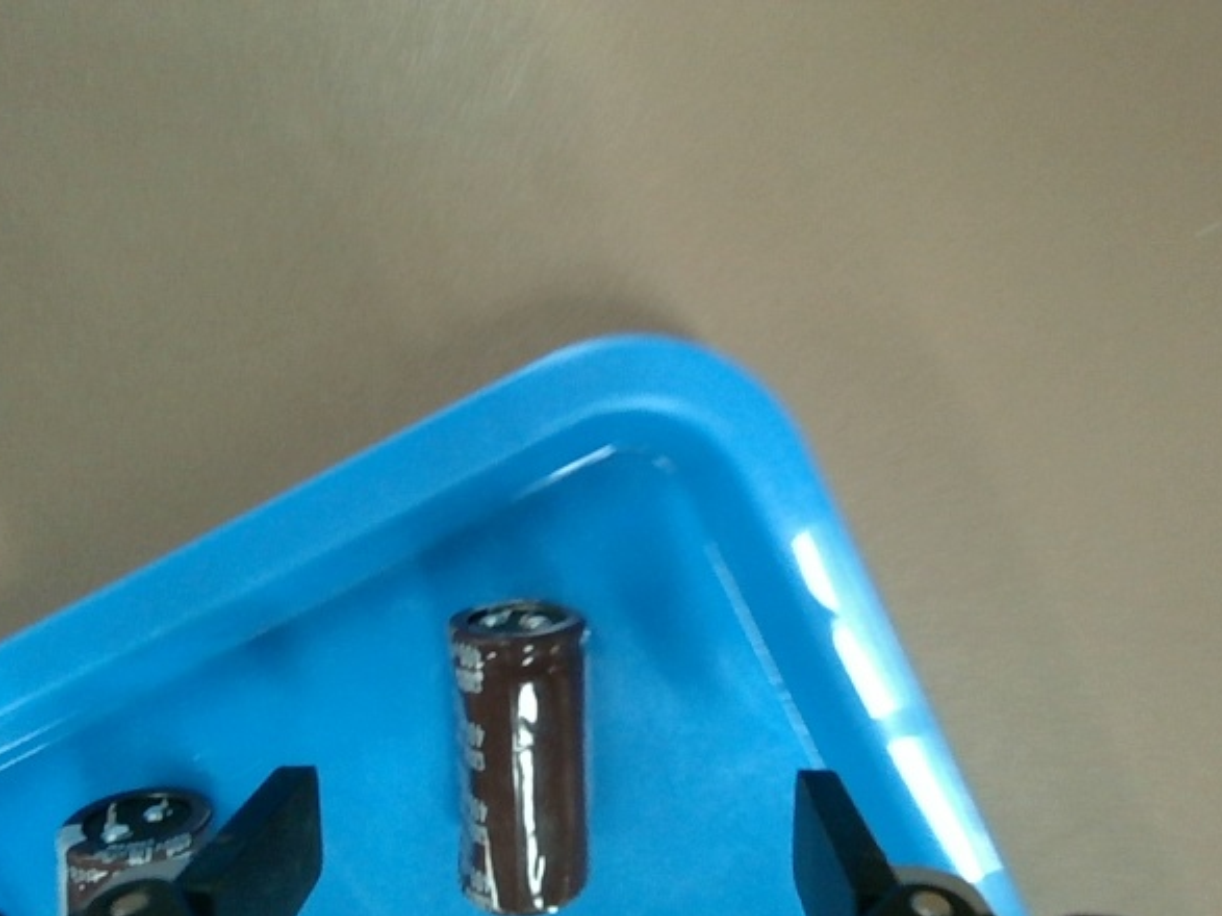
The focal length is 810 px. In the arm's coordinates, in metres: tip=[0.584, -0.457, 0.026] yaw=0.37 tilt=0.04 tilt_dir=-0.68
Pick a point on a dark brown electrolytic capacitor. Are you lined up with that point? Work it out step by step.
Dark brown electrolytic capacitor: pixel (521, 760)
Where the gripper would land: (558, 806)
Offset right in the image ≈ -0.006 m
Offset up in the image ≈ 0.011 m
Image right, in the arm's axes = (cos(yaw), sin(yaw)) = (cos(0.37), sin(0.37)) = (0.932, 0.362)
Image up, in the arm's axes = (-sin(yaw), cos(yaw)) = (-0.362, 0.932)
Move = offset right · image right + offset up · image up = -0.006 · (0.932, 0.362) + 0.011 · (-0.362, 0.932) = (-0.010, 0.008) m
Goal = tip + move = (0.584, -0.457) + (-0.010, 0.008) = (0.574, -0.449) m
Length of the move = √((-0.010)² + 0.008²) = 0.013 m
Lined up (within 0.02 m)? 0.013 < 0.02, so yes
